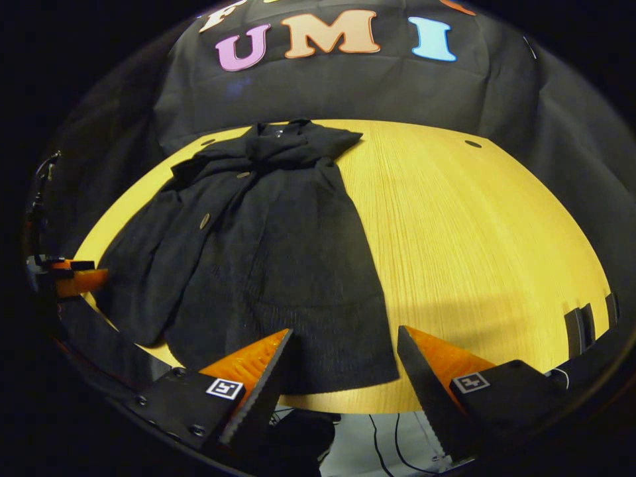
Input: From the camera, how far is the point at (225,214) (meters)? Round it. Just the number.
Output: 0.27
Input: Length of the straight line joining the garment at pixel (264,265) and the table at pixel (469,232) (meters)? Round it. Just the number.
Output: 0.24
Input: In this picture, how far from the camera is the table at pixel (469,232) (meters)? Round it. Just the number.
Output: 0.22
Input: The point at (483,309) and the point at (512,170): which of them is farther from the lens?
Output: point at (512,170)
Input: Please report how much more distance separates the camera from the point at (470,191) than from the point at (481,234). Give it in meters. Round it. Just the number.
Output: 0.07
